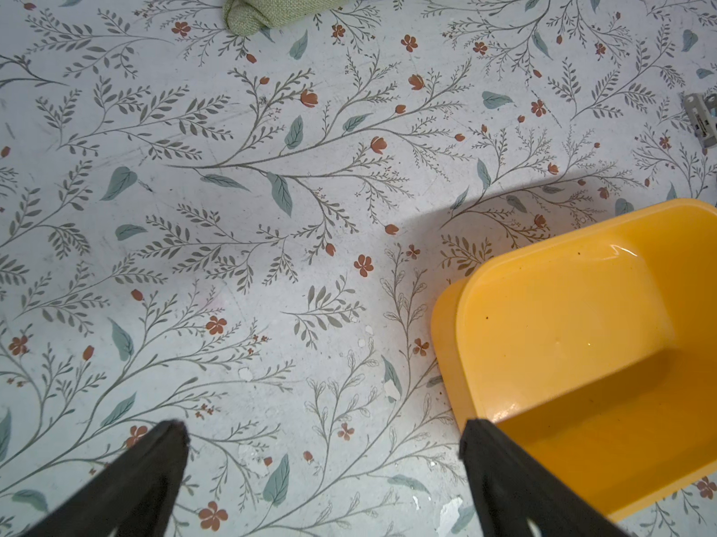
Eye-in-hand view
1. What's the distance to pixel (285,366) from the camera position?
about 23.3cm
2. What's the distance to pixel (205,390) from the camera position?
about 21.9cm
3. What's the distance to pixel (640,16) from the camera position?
about 35.0cm
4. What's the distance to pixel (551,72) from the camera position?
about 31.8cm
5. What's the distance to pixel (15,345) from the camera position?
about 19.6cm
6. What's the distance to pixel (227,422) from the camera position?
about 21.9cm
